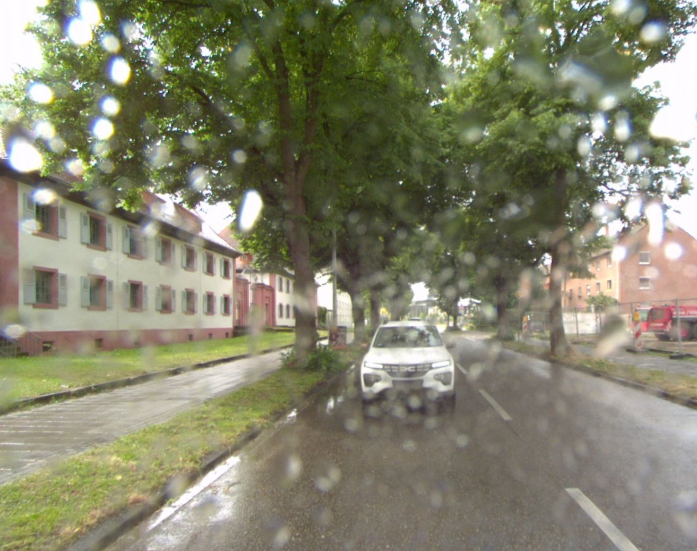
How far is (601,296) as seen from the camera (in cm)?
4912

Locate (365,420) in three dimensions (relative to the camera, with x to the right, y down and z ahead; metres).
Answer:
(0.33, 2.40, 7.81)

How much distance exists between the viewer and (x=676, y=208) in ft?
50.2

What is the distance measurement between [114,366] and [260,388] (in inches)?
213

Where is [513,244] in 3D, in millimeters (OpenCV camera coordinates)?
(9600, -1796, 26946)

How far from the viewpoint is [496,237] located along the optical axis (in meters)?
32.6

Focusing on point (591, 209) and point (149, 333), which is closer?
point (591, 209)

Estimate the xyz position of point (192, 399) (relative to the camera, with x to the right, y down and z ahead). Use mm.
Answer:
(-2954, 2456, 9799)

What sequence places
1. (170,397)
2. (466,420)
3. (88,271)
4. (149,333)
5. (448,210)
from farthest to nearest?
(448,210), (149,333), (88,271), (170,397), (466,420)

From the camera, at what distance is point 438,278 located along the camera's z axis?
63.5 meters

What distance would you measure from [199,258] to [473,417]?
31026mm

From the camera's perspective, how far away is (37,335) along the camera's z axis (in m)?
21.1

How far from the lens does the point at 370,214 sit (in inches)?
992

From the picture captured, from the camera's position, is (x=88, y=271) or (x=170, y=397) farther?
(x=88, y=271)

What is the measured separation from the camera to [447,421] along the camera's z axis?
739cm

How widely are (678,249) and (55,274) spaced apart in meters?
54.5

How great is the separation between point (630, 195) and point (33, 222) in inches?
935

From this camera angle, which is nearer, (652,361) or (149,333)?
(652,361)

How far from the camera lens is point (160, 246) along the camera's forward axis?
101 feet

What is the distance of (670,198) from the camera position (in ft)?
54.2

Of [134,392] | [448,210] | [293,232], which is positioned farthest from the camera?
[448,210]

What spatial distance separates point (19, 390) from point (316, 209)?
7.14m

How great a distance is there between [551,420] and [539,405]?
3.90 feet
